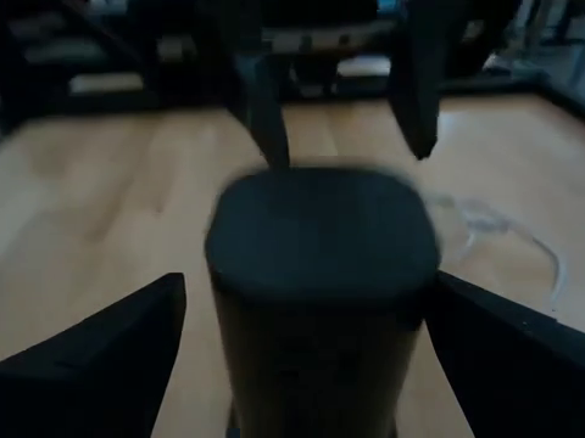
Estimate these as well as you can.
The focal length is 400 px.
From the viewpoint of this photo, the spot at pixel x=76, y=164 is 44 centimetres away.
In the real scene, the spot at pixel x=422, y=170 and the spot at pixel x=468, y=207 are separated by 7 centimetres, point to point.
From the spot at pixel x=174, y=128 to the spot at pixel x=358, y=41 it is 36 centimetres.
